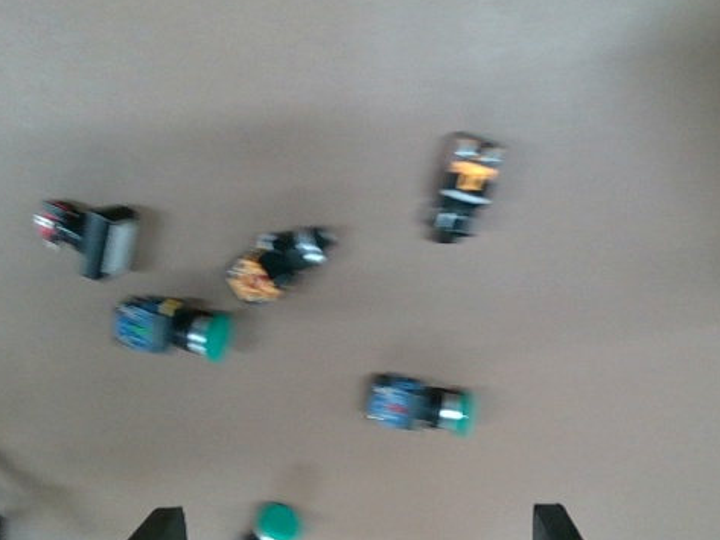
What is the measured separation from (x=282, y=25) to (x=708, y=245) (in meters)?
0.344

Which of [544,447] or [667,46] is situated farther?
[544,447]

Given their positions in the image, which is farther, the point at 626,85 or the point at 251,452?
the point at 251,452

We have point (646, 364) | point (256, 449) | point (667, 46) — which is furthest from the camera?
point (256, 449)

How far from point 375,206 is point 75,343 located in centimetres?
26.2

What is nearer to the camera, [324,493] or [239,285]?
[239,285]

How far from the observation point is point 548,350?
0.457 m

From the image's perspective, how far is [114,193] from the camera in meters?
0.440

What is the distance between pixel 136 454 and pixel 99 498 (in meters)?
0.061

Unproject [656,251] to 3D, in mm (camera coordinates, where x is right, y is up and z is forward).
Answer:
(223, 14, 429)

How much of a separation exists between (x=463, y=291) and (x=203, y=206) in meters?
0.202

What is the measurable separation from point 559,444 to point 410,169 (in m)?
0.263

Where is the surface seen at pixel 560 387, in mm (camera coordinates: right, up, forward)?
(164, -96, 466)

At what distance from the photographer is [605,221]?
42.5 cm

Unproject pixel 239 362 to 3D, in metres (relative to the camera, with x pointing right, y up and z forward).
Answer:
(-0.095, -0.075, 0.474)

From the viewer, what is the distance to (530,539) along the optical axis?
1.677ft

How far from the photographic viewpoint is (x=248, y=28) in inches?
15.82

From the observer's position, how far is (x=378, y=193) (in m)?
0.429

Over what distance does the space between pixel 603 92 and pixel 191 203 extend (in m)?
0.301

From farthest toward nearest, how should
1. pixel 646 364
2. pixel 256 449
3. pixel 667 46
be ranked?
pixel 256 449 → pixel 646 364 → pixel 667 46

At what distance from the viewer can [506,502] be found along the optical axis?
501mm

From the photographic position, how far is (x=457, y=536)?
51.4 centimetres

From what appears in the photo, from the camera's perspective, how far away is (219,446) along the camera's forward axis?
49.8cm
